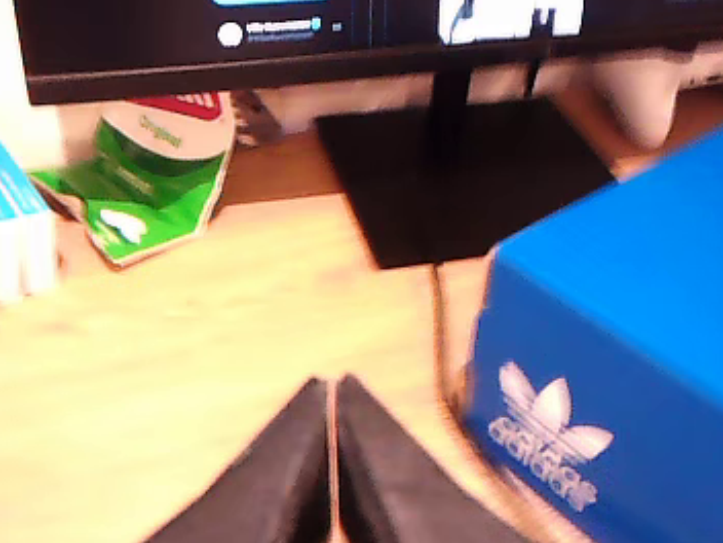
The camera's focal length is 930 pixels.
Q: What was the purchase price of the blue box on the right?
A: The photo does not show this.
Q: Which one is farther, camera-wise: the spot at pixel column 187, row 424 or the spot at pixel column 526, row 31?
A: the spot at pixel column 526, row 31
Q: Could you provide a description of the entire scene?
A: A light wooden surface holds a monitor on a flat black stand, with a blue box bearing a white Adidas logo on the right. A crumpled green packet lies at the left near a partly visible white and blue object. Two dark gripper jaws extend into view from the bottom edge, and the image is somewhat blurred.
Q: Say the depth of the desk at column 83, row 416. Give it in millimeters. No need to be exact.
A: 454 mm
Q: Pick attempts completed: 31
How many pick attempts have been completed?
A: 31 pick attempts.
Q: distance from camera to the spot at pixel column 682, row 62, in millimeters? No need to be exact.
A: 688 mm
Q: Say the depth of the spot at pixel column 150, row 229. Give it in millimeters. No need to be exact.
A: 558 mm
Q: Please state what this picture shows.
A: The picture shows a light wooden desk with a monitor on a black stand, a blue Adidas box, a green packet and the dark jaws of a gripper.
